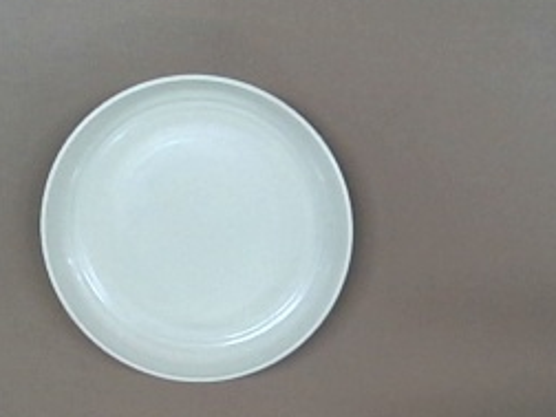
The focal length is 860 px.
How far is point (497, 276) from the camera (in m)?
0.57
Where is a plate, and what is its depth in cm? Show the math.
Pixel: (197, 206)
Opposite edges: (40, 228), (351, 228)
Size in pixels = 351 - 40 = 311 px
Actual size ≈ 19.9 cm
Depth = focal length * actual size / size in pixels = 860 * 19.9 / 311 = 55.0 cm
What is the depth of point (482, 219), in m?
0.57
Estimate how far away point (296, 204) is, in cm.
55.8
